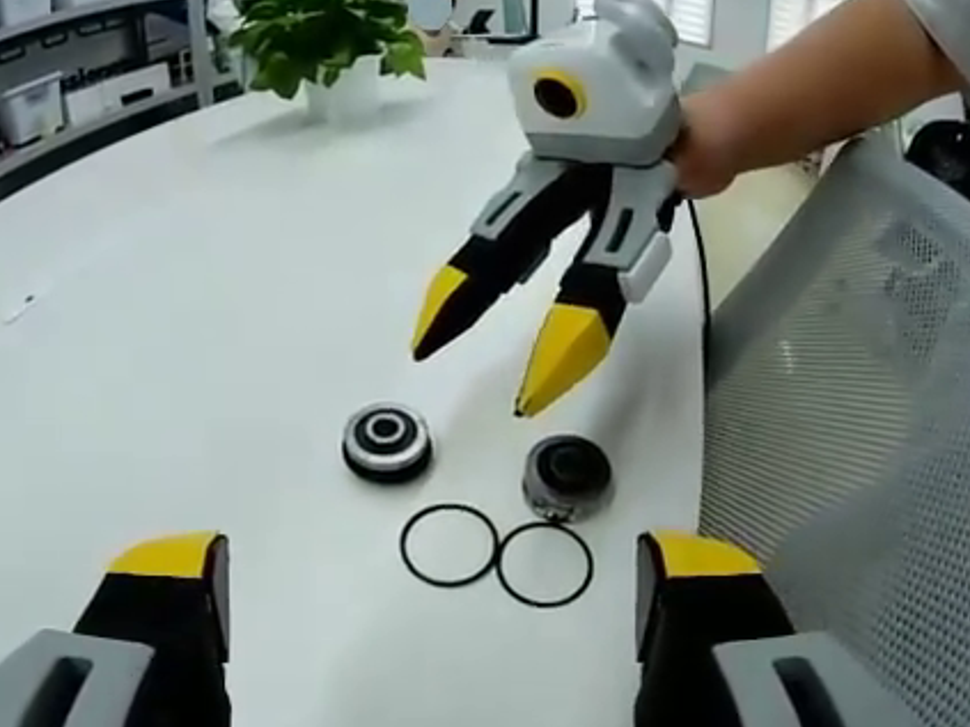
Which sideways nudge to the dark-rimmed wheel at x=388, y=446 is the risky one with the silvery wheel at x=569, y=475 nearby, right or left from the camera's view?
right
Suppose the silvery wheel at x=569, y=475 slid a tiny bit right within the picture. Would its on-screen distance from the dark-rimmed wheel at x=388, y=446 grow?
yes
